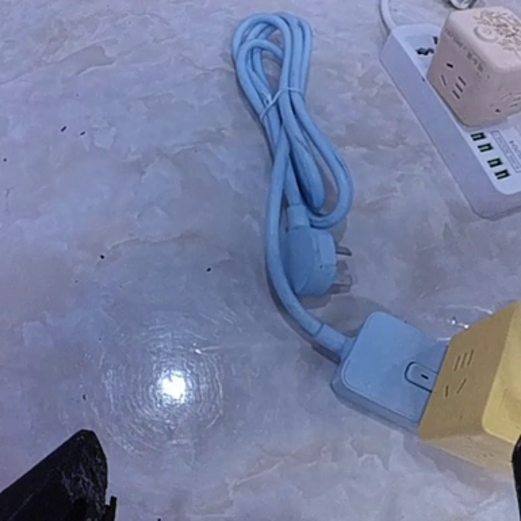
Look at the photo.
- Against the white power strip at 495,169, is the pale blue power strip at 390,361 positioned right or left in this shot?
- Left
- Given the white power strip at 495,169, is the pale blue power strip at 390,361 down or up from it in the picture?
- Down
